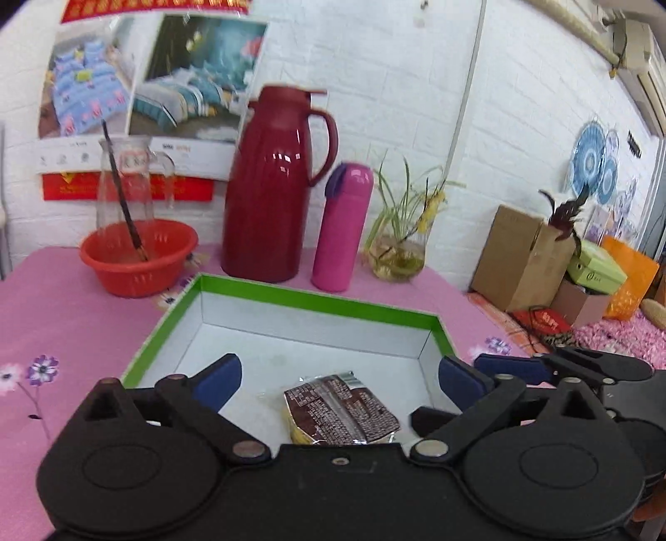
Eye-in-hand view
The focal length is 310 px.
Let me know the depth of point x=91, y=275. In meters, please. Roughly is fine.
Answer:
It's about 0.37 meters away.
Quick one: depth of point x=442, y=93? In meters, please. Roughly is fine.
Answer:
Approximately 0.53 meters.
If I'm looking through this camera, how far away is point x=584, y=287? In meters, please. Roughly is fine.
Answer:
Its depth is about 0.74 meters.
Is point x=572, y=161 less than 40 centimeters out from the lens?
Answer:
no
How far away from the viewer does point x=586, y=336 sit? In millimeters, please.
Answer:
712 millimeters, roughly.
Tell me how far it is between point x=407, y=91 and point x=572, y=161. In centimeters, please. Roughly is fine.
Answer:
Estimated: 68 centimeters.
